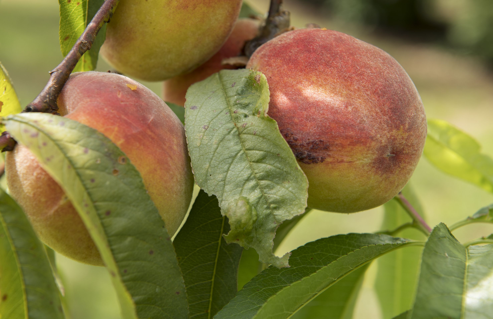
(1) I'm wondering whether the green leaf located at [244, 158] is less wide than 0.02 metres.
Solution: No.
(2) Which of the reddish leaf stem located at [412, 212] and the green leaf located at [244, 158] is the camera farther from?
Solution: The reddish leaf stem.
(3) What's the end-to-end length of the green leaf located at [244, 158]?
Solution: 0.069 metres.
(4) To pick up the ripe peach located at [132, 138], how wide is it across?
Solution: 0.058 metres.
